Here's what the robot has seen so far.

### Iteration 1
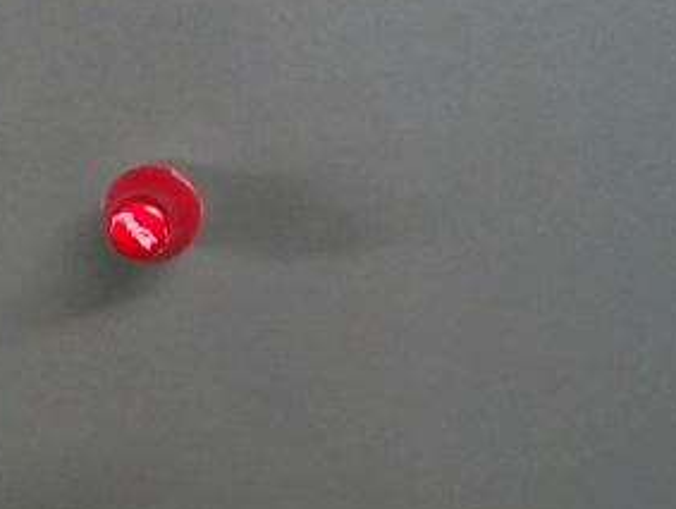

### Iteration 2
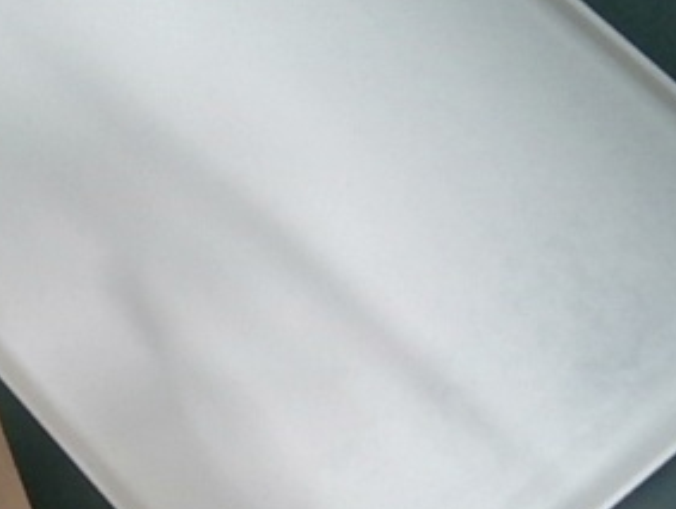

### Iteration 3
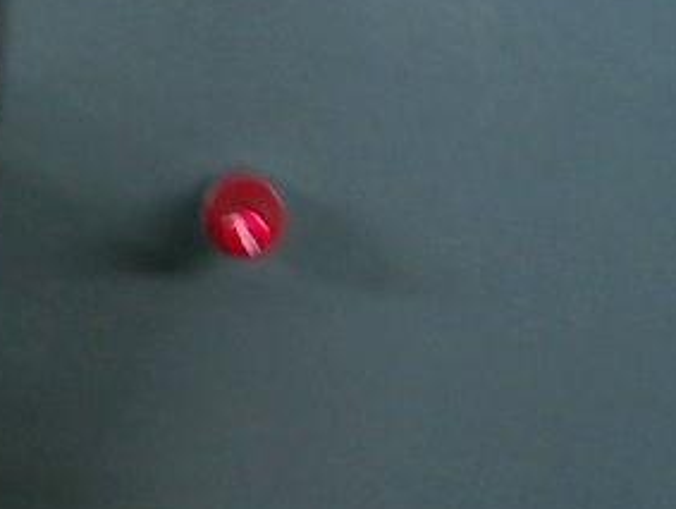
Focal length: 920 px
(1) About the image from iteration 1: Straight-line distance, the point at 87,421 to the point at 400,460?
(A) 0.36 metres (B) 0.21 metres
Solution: (B)
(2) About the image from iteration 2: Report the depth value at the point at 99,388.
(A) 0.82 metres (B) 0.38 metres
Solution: (B)
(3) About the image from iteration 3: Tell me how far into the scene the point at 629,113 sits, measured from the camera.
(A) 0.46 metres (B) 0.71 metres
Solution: (B)
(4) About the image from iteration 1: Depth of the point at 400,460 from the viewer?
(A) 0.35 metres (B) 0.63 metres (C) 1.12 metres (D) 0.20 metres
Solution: (B)
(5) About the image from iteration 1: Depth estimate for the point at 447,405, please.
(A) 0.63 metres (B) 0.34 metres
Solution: (A)
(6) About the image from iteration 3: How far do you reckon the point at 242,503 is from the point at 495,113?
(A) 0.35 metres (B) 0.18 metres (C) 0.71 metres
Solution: (A)
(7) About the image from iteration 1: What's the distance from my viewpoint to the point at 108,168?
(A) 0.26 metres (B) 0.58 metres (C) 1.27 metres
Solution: (B)
